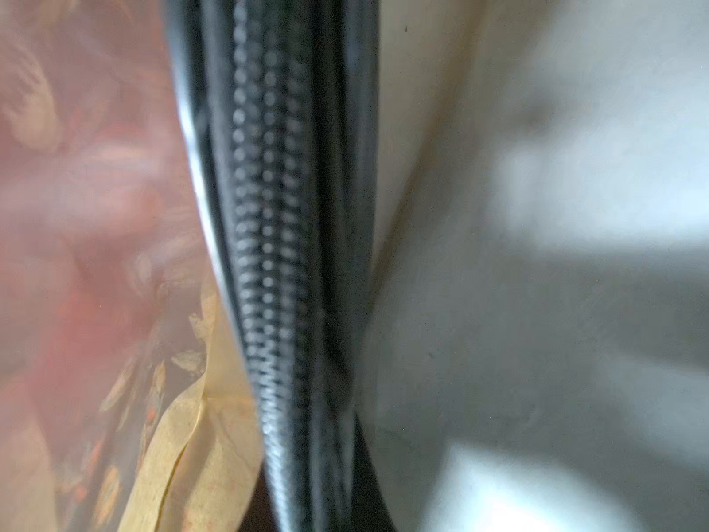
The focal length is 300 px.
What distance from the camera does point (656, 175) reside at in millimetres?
66

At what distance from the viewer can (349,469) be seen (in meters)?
0.07

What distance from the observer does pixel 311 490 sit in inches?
2.34

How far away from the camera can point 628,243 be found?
70mm

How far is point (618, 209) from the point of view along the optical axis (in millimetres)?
70

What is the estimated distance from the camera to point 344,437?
0.06m

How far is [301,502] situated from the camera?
62mm

